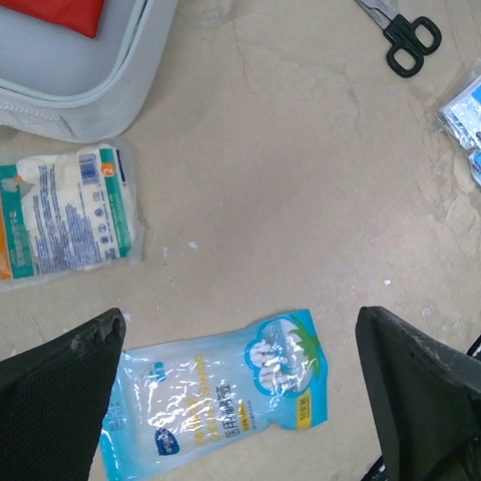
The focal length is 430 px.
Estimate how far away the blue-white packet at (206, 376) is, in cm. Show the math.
Actual span ≈ 7.9 cm
Endpoints: (197, 339), (223, 445)
Span in the image = √((223 - 197)² + (445 - 339)²) = 109 px
Distance = focal length × actual span / span in the image = 430 × 7.9 / 109 = 31.2 cm
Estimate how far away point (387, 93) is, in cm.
38.0
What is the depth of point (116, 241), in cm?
30.8
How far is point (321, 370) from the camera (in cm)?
33.4
